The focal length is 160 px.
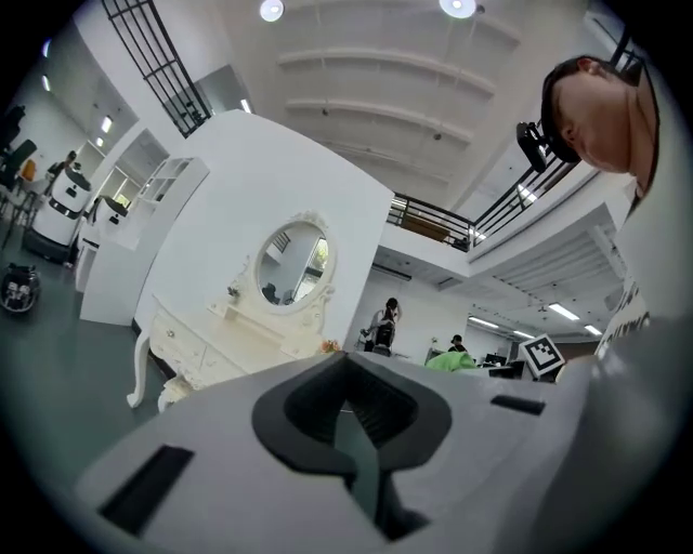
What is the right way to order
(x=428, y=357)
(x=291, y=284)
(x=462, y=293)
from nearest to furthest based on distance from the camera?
(x=291, y=284)
(x=428, y=357)
(x=462, y=293)

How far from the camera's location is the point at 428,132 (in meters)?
3.225

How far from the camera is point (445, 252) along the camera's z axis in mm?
2742

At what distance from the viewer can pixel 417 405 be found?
5.1cm

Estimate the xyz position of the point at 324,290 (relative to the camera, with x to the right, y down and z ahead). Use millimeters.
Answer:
(-119, 95, 919)

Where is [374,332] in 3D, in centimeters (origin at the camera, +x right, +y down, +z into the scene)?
(47.1, 96.3, 255.4)

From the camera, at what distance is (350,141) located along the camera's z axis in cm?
434.4

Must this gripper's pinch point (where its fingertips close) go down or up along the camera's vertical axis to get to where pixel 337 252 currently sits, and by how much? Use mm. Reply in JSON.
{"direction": "up", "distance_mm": 186}

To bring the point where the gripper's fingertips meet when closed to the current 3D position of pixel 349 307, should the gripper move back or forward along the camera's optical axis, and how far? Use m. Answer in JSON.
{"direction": "forward", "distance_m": 0.816}

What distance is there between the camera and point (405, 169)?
181.06 inches

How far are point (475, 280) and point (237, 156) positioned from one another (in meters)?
4.168

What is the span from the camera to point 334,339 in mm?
869

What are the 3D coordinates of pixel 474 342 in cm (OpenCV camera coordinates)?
(372.0, 197.6, 376.7)

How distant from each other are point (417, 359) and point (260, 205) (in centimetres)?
397.6

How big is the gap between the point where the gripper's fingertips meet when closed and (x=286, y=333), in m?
0.739

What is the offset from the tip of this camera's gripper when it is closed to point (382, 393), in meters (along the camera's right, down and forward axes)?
(0.011, 0.006, -0.040)

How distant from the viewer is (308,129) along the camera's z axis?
4243mm

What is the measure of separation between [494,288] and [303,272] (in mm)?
3795

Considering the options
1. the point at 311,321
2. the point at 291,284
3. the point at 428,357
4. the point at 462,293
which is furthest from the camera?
the point at 462,293

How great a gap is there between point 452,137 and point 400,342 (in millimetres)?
5334

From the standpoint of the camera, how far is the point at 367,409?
80mm

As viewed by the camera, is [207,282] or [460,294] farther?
[460,294]

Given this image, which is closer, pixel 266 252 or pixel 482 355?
pixel 266 252

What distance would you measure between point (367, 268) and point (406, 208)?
2.703 m

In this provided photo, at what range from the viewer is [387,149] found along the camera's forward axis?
13.846 ft

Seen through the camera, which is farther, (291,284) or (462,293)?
(462,293)

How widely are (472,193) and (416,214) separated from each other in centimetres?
233.3
